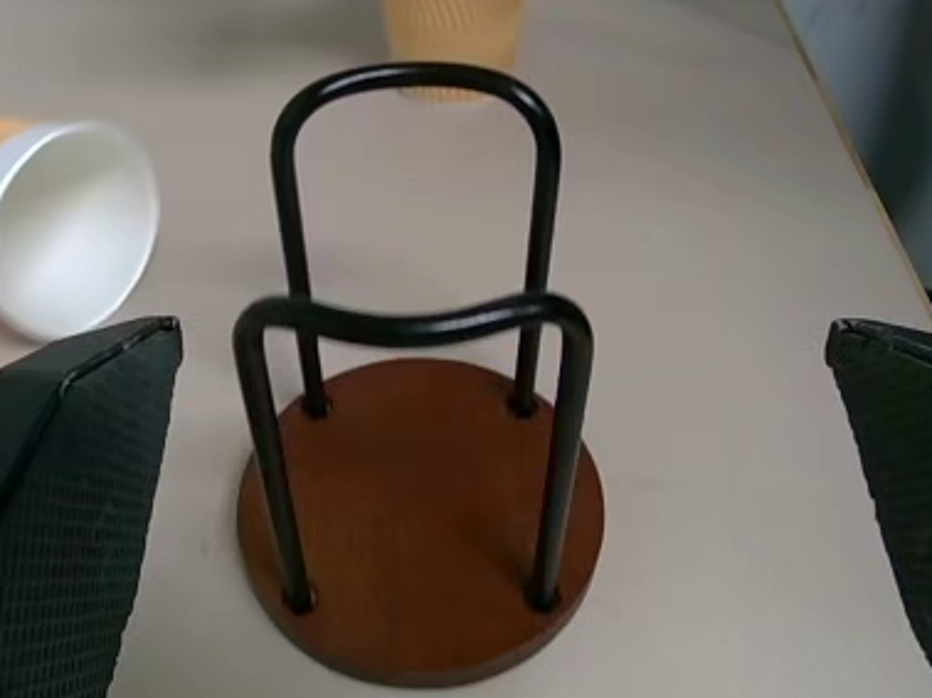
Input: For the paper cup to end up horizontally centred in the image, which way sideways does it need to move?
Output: right
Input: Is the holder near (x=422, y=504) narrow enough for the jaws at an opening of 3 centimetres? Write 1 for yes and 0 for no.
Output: 0
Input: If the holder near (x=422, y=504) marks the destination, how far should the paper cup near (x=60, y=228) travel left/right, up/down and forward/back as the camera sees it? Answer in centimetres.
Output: right 12.3, down 7.8, back 7.1
